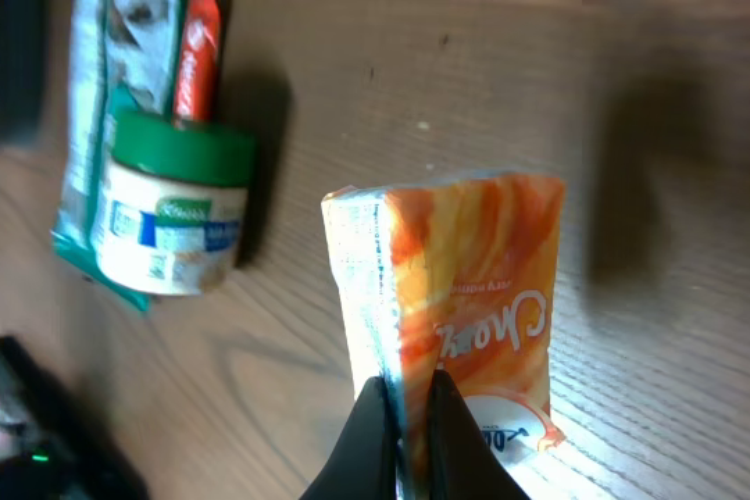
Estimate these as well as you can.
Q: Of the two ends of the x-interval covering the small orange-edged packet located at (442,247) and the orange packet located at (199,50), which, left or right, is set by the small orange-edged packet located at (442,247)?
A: right
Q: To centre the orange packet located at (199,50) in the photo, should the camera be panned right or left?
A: left
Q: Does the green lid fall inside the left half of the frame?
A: yes
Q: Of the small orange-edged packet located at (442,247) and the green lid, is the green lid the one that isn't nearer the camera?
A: yes
